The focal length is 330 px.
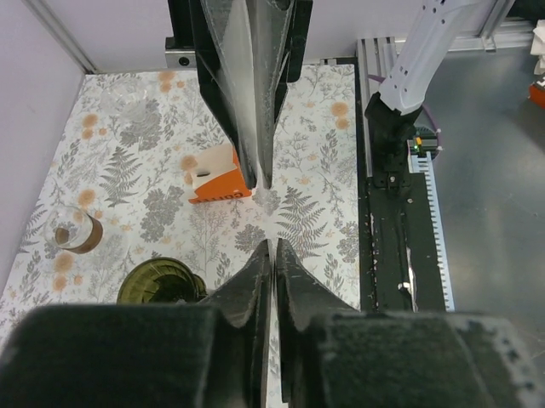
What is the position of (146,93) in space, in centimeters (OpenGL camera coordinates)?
(-32.9, 28.0, -83.4)

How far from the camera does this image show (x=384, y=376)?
0.030 meters

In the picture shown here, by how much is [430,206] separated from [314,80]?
393mm

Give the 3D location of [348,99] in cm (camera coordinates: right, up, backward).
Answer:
(16.1, 23.9, -75.6)

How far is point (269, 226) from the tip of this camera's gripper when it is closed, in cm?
50.9

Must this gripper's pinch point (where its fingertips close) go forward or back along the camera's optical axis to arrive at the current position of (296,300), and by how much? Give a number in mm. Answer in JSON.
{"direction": "back", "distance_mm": 67}

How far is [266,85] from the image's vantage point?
0.145m

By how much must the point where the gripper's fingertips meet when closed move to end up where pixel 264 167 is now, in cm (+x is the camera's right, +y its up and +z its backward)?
(-0.4, 3.7, -0.3)

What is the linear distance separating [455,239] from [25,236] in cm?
87.4

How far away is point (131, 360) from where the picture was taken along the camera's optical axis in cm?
3.0

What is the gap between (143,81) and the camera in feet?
2.798

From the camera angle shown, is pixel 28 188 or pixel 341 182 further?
pixel 28 188

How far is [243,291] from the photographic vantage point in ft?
0.291

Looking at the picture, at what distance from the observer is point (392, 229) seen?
0.623 metres

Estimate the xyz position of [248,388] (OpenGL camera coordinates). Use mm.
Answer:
(-6, -36, -66)

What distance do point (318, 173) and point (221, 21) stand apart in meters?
0.564

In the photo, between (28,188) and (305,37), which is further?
(28,188)

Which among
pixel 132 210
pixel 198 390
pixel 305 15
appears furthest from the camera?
pixel 132 210

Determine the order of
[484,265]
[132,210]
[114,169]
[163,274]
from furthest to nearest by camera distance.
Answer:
[114,169] → [132,210] → [484,265] → [163,274]

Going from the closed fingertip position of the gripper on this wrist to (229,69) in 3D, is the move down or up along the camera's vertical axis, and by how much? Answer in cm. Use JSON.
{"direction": "up", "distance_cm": 7.8}

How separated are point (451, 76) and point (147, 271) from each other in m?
0.746

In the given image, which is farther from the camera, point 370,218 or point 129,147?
point 129,147

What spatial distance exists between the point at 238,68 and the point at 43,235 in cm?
75.3

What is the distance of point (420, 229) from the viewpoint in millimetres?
616

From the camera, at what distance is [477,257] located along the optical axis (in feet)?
1.923

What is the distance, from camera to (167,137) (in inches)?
30.40

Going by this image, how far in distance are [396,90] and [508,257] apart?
1.162 feet
